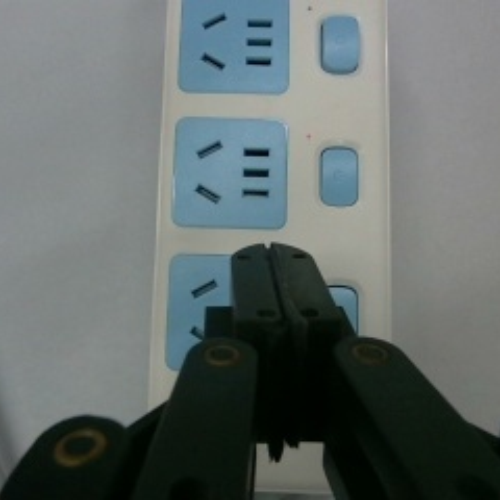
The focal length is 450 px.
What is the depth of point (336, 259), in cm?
13.4
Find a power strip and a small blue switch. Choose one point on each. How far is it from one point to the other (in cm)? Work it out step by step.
Power strip: pixel (276, 121), depth ≈ 13.9 cm
Small blue switch: pixel (340, 32), depth ≈ 14.1 cm
Gap in the image plane ≈ 3.6 cm
Depth gap = 14.1 - 13.9 = 0.2 cm
Straight-line distance = √(gap in the image plane² + depth gap²) = √(3.6² + 0.2²) = 3.6 cm
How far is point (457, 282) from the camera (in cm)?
16.2
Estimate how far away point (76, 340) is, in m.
0.162
